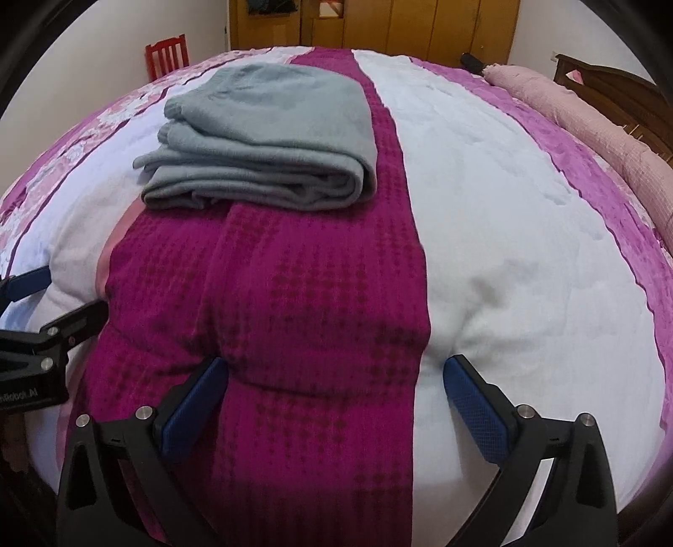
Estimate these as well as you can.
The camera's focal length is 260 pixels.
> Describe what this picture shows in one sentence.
A folded grey cloth lies on a bed with a white and magenta striped cover, with dark gripper jaws with blue pads in the foreground.
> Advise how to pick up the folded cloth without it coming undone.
Grip all the folded layers together and lift slowly.
> Of the surface at (284, 252) and the surface at (486, 156), which lies nearer to the camera?
surface at (284, 252)
> Along the viewing direction, how far away is the surface at (311, 436) (cm)? Leave out the unit.
8.2
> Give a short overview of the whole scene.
A bed covered in white, magenta and patterned fabric fills most of the view, with a folded grey cloth resting on it. Black gripper parts with blue pads reach in from the bottom and left edges. Behind the bed are wooden cabinets and a red chair, and a pink bolster-like item lies by a dark wooden headboard on the right.
> Which one is more distant from the lens: the bedspread near (526, 236) or the surface at (522, 358)?
bedspread near (526, 236)
> how far the surface at (381, 223) from the bedspread near (526, 236)
(Unit: cm) Leave out the unit.
12.2
